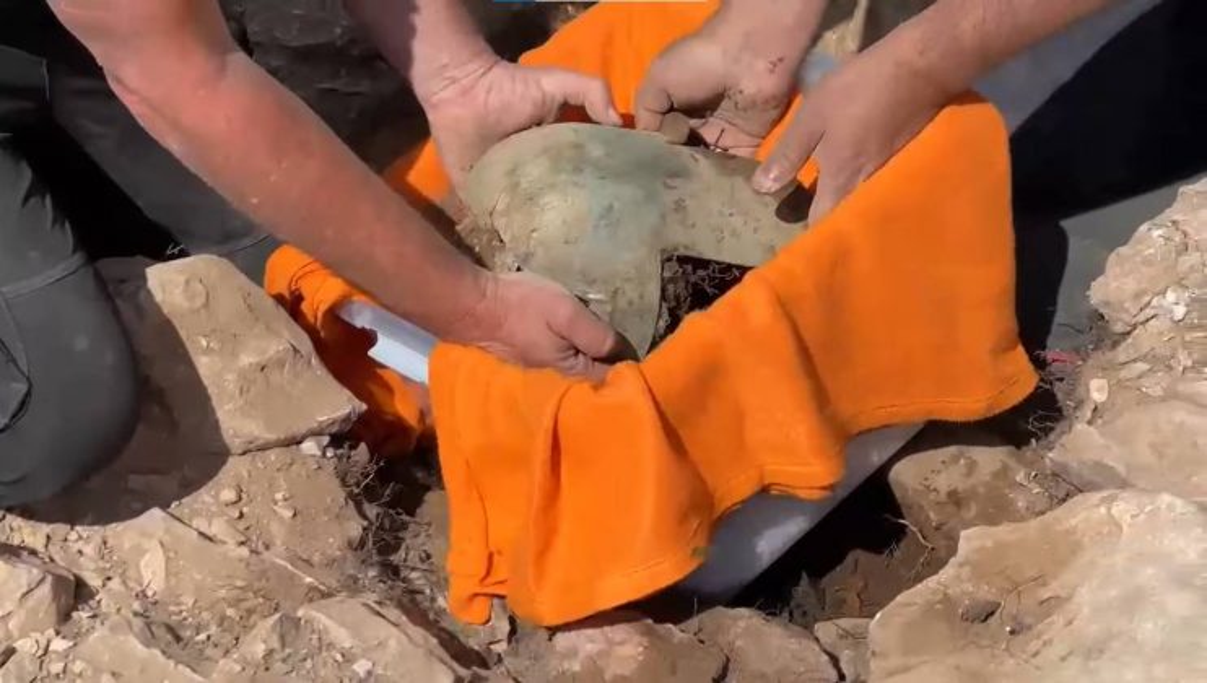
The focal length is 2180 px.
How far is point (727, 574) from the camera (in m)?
1.64
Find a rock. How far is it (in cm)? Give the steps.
Position in the image: (223, 358)
Edges: (106, 267), (327, 433)
Size in the image = sqrt((327 - 106)^2 + (433 - 267)^2) = 276 px
Actual size: about 21.0 cm
Distance = focal length * actual size / size in the image = 2180 * 21.0 / 276 = 165.9 cm
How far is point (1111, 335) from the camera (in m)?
1.75
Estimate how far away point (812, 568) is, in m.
1.73
